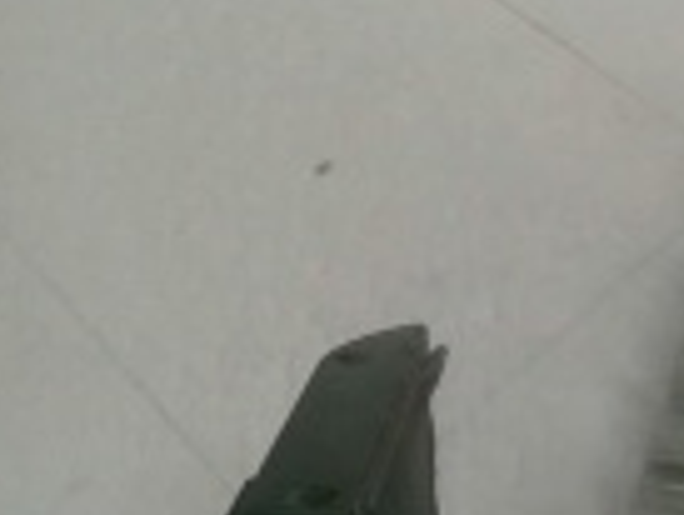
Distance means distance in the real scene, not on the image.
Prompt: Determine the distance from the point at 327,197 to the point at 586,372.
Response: about 5.3 cm

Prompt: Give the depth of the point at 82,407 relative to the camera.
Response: about 16.4 cm

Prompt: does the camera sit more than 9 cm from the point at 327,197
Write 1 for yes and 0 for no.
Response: 1

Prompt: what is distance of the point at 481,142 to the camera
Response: about 18.0 cm

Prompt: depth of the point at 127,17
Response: about 21.2 cm

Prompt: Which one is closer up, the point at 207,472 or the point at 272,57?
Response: the point at 207,472

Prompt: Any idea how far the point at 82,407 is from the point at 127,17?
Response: about 8.1 cm

